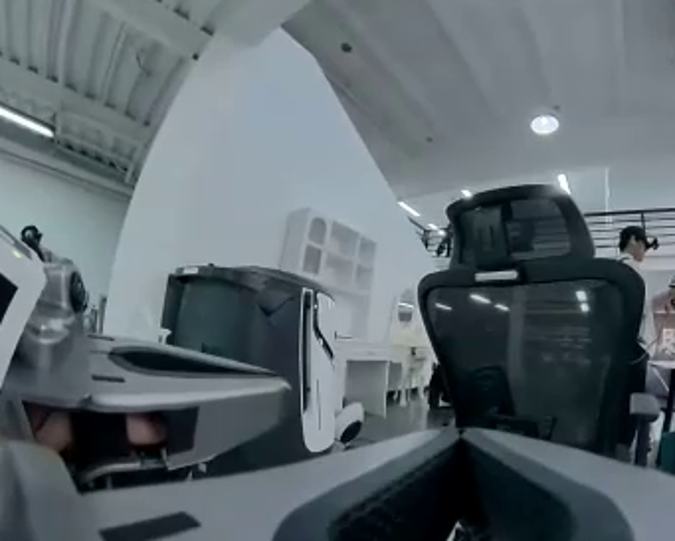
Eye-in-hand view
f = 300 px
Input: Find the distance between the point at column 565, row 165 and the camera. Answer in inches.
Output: 175 inches.
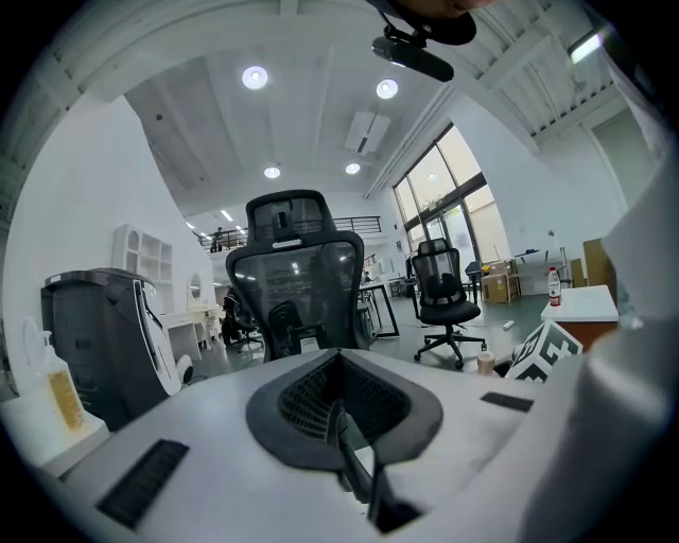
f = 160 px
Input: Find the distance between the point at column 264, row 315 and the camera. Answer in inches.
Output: 24 inches.
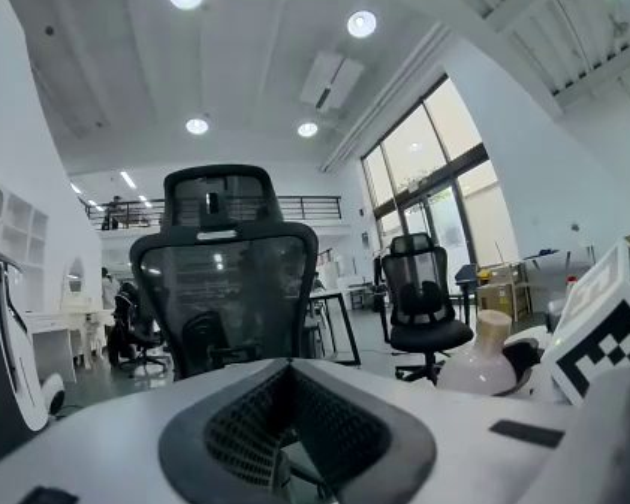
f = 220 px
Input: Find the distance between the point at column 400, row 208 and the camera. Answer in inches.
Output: 215 inches.
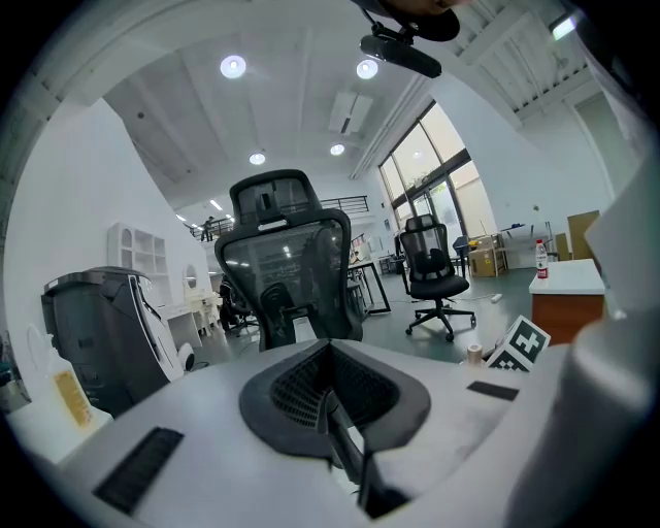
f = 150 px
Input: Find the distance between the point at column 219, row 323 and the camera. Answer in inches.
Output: 125 inches.
